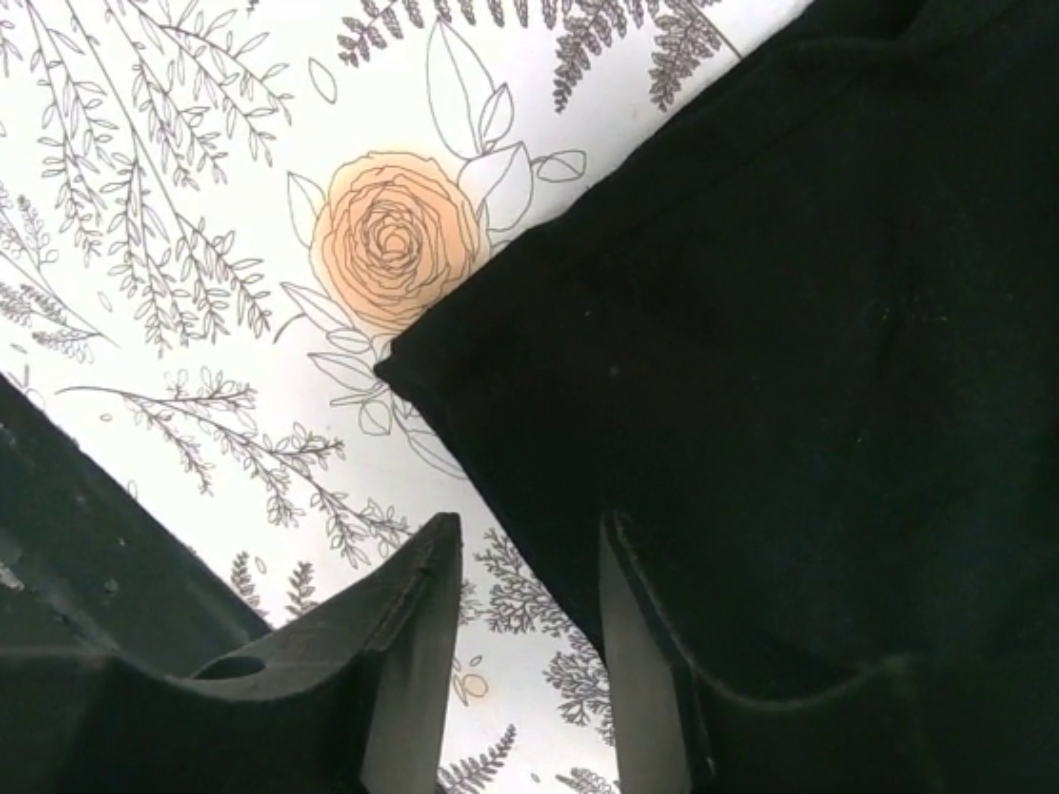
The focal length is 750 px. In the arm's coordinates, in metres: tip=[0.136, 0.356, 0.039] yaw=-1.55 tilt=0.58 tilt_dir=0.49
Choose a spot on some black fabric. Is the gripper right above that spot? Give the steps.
Black fabric: at (829, 339)
Spot straight below the gripper: (557, 486)
Error right in the image ≈ 0.053 m
Error up in the image ≈ 0.037 m
Image right, in the arm's axes = (cos(yaw), sin(yaw)) = (cos(-1.55), sin(-1.55)) = (0.021, -1.000)
Image up, in the arm's axes = (-sin(yaw), cos(yaw)) = (1.000, 0.021)
Move = error right * image right + error up * image up = 0.053 * (0.021, -1.000) + 0.037 * (1.000, 0.021) = (0.038, -0.052) m
Goal = tip + move = (0.136, 0.356) + (0.038, -0.052) = (0.174, 0.304) m
Length of the move = sqrt(0.038^2 + (-0.052)^2) = 0.064 m
Lined up (within 0.02 m)? 0.064 >= 0.02, so no
